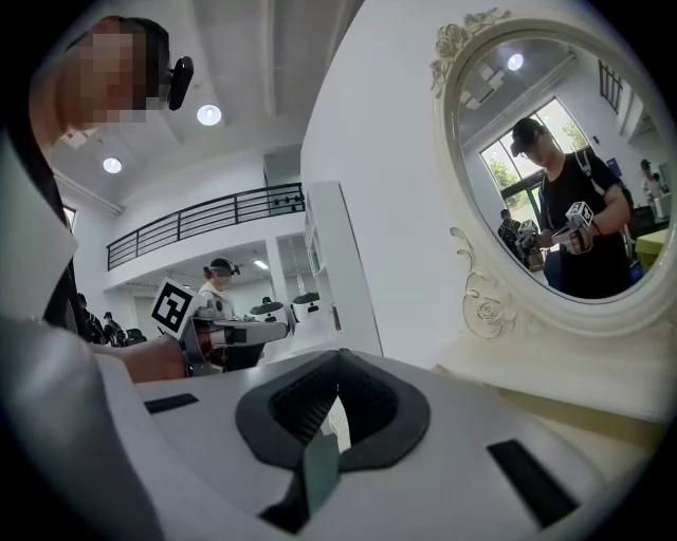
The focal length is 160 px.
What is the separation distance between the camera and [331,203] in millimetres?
1119

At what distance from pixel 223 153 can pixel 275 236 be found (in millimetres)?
2708

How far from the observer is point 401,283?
2.326 feet

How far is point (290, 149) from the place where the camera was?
3469mm

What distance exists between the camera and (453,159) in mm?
293

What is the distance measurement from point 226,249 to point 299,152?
10.404ft

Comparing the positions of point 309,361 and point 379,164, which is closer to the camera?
point 309,361

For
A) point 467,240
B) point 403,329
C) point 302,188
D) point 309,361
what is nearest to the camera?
point 309,361

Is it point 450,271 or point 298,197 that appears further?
point 298,197

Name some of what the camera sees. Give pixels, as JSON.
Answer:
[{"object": "mirror", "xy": [561, 179]}]

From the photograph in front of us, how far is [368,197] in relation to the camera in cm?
80.8

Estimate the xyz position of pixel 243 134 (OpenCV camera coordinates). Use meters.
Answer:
(-2.399, -3.442, 2.901)

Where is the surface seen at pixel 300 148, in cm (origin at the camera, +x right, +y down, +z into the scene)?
(-101.7, -324.9, 352.6)

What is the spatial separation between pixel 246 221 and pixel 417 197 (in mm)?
3326

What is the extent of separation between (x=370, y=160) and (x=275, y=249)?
8.637 ft

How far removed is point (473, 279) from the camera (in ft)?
1.09

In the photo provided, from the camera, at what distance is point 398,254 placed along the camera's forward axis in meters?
0.69

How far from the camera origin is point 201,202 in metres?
2.89
